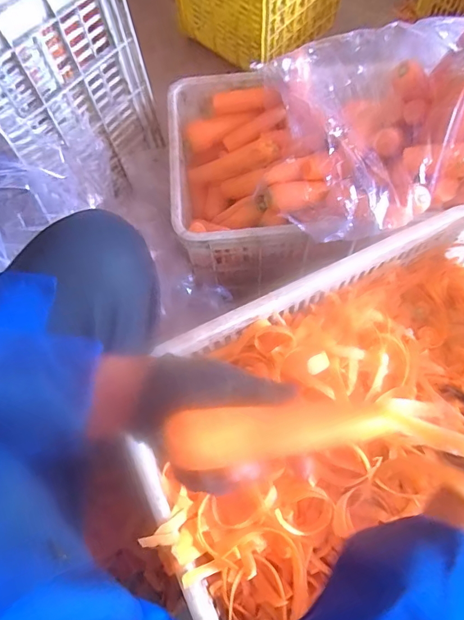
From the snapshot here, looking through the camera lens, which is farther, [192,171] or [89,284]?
[192,171]

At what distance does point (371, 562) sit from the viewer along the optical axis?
0.942ft

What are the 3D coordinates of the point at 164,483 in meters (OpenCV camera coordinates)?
(-0.081, 0.211, 0.510)

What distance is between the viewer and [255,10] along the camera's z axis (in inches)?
41.26

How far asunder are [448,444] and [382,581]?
0.104 metres

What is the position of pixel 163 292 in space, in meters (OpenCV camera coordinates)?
(-0.124, -0.030, 0.793)

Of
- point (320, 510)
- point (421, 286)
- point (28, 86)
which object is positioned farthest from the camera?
point (421, 286)

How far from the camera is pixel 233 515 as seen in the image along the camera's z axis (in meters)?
0.510

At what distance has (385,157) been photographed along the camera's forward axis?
0.678 meters

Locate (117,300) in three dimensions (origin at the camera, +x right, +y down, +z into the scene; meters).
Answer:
(-0.116, -0.009, 0.442)

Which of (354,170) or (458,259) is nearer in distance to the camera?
(354,170)

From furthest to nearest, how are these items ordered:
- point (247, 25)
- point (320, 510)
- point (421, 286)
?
point (247, 25)
point (421, 286)
point (320, 510)

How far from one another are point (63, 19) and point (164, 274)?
392 millimetres

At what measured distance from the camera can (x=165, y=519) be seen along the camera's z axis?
0.492 m

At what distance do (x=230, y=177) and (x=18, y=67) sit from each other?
0.366 metres

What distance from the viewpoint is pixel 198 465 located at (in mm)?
298

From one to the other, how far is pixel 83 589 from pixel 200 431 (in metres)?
0.117

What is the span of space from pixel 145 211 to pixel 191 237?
202mm

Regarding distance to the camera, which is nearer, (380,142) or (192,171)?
(380,142)

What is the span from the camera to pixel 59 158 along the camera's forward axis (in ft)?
2.393

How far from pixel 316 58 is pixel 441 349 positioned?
1.602 feet

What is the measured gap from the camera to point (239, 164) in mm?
816

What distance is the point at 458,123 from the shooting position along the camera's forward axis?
587 millimetres
